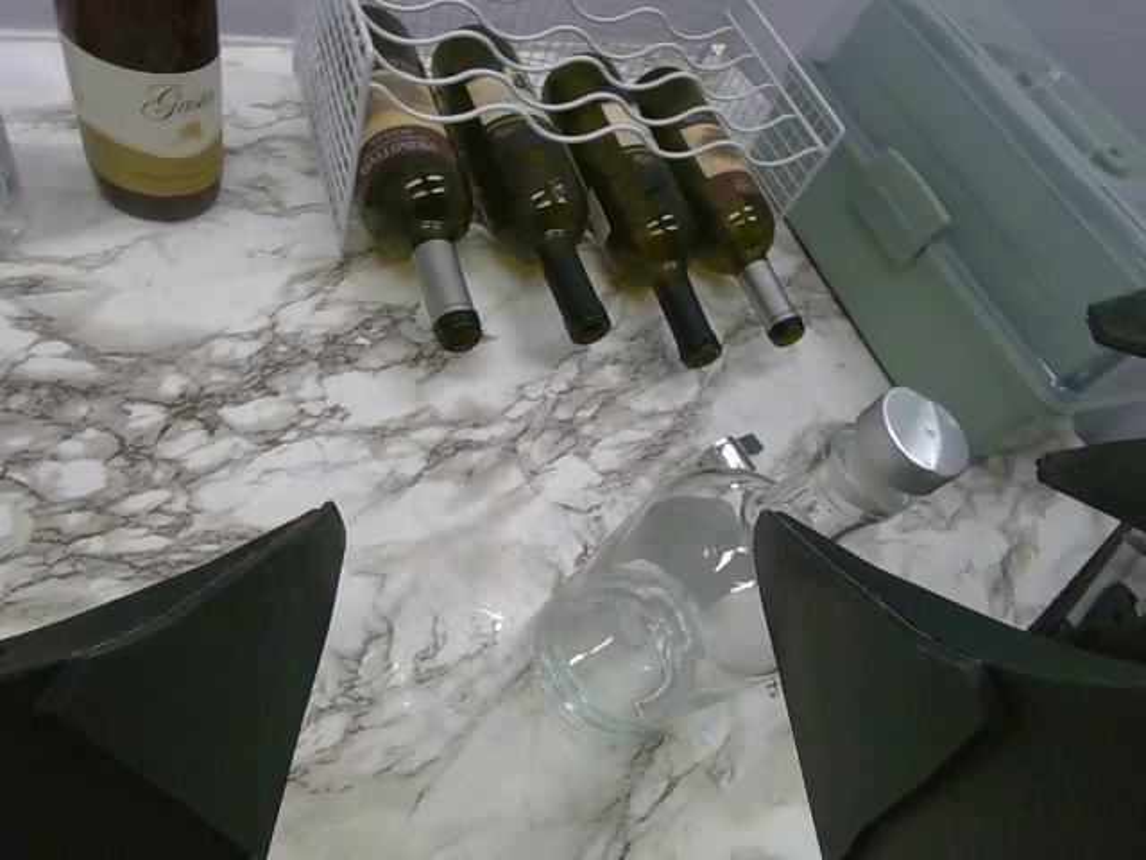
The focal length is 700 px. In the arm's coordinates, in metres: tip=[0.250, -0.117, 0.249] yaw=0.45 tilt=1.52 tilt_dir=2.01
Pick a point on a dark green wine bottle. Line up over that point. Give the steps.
Dark green wine bottle: at (638, 210)
Where the gripper would land: (389, 763)
Error right in the picture ≈ 0.112 m
Error up in the picture ≈ 0.378 m
Picture right, in the arm's axes = (cos(yaw), sin(yaw)) = (cos(0.45), sin(0.45)) = (0.900, 0.435)
Picture up, in the arm's axes = (-sin(yaw), cos(yaw)) = (-0.435, 0.900)
Move = error right × picture right + error up × picture up = 0.112 × (0.900, 0.435) + 0.378 × (-0.435, 0.900) = (-0.064, 0.389) m
Target = tip + move = (0.250, -0.117) + (-0.064, 0.389) = (0.186, 0.272) m
Length of the move = √((-0.064)² + 0.389²) = 0.394 m
Lined up before the move (within 0.02 m)? 0.394 ≥ 0.02, so no
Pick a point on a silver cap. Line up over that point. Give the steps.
Silver cap: at (908, 443)
Where the gripper would land: (389, 763)
Error right in the picture ≈ 0.109 m
Error up in the picture ≈ 0.048 m
Picture right, in the arm's axes = (cos(yaw), sin(yaw)) = (cos(0.45), sin(0.45)) = (0.900, 0.435)
Picture up, in the arm's axes = (-sin(yaw), cos(yaw)) = (-0.435, 0.900)
Move = error right × picture right + error up × picture up = 0.109 × (0.900, 0.435) + 0.048 × (-0.435, 0.900) = (0.077, 0.091) m
Target = tip + move = (0.250, -0.117) + (0.077, 0.091) = (0.327, -0.026) m
Length of the move = √(0.077² + 0.091²) = 0.119 m
Lined up before the move (within 0.02 m)? 0.119 ≥ 0.02, so no
